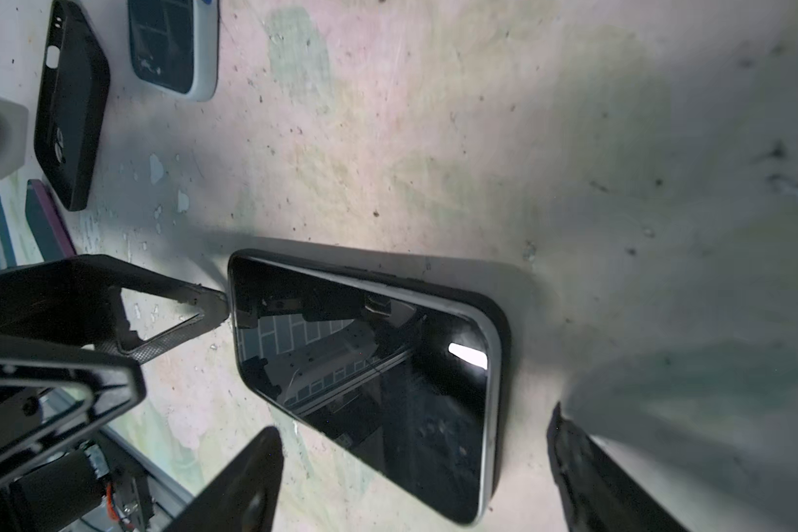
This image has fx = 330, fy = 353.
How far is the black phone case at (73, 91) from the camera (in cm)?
27.5
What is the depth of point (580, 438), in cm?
9.1
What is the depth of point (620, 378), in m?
0.10
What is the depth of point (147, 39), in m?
0.18
